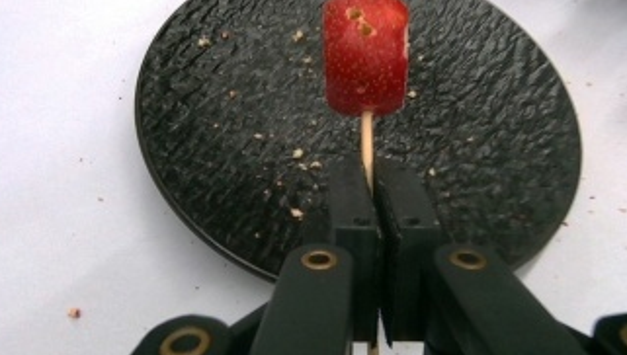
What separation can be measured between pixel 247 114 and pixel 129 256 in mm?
80

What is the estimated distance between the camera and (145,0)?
0.822 feet

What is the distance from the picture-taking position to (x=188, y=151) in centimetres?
17.9

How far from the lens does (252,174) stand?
181 mm

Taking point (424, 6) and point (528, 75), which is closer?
point (528, 75)

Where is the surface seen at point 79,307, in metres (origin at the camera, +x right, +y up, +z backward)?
(-0.088, -0.049, -0.161)

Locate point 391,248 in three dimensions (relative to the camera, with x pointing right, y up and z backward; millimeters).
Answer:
(15, -13, -80)

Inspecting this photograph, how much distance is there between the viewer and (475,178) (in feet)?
0.63

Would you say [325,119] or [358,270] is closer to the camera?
[358,270]

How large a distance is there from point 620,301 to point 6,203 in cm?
26.4

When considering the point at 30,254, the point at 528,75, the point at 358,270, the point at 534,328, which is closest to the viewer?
the point at 534,328

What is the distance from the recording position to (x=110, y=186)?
0.19 m

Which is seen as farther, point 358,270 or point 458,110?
point 458,110

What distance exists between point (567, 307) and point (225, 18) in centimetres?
21.3

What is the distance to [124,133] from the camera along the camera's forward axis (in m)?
0.20

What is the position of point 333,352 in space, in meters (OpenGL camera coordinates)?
(0.002, -0.022, -0.053)

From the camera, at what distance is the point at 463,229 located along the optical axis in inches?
6.86

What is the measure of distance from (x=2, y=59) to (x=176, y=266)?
5.91 inches

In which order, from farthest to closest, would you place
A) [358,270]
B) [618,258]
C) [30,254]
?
[618,258] → [30,254] → [358,270]

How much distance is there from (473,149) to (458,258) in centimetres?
14.2

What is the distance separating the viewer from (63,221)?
178 mm

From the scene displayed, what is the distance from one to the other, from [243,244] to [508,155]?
12.9 cm

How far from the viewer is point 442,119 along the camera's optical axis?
21.1cm
